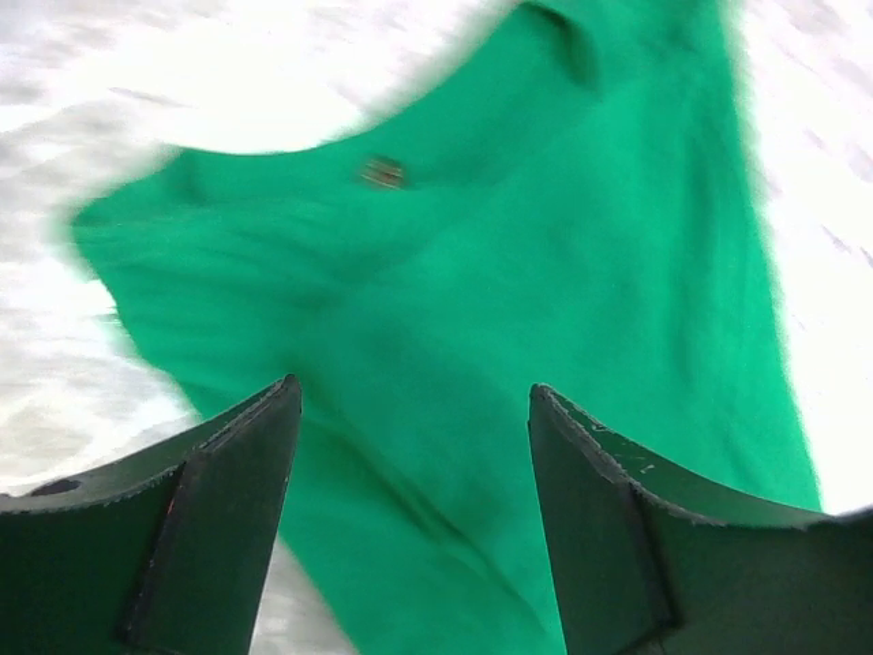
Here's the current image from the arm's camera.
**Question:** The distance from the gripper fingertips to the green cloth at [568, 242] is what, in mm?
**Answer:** 99

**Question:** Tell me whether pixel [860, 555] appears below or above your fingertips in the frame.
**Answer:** below

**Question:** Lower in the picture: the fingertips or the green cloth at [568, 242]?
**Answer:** the fingertips

